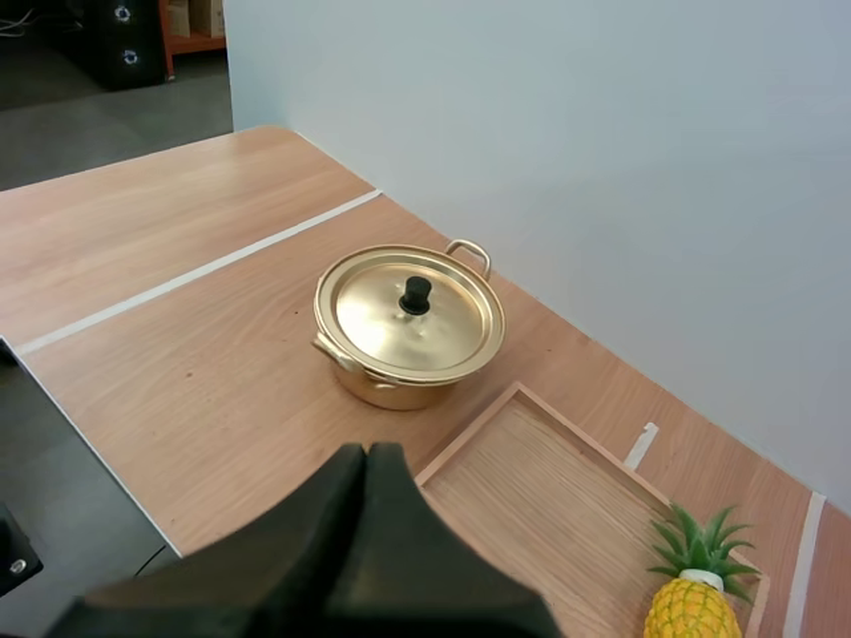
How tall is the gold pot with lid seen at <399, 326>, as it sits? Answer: ~0.099 meters
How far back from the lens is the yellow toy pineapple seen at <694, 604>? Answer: ~0.342 meters
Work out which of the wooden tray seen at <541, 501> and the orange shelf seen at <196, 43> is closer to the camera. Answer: the wooden tray
